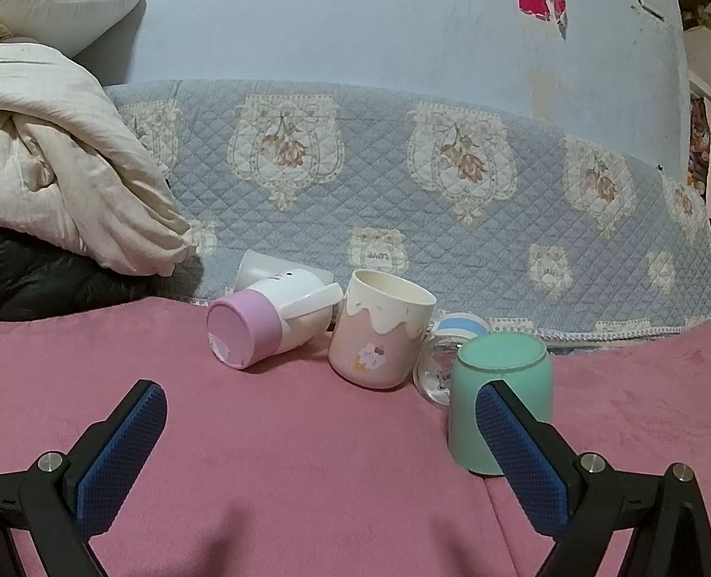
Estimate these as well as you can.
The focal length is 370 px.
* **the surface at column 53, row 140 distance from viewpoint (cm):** 29.2
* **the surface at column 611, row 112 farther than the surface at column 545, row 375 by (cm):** 37.3
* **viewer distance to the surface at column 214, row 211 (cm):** 55.8
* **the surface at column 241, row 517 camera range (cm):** 16.4
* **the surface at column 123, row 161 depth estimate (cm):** 36.6
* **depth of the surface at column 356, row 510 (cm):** 19.0
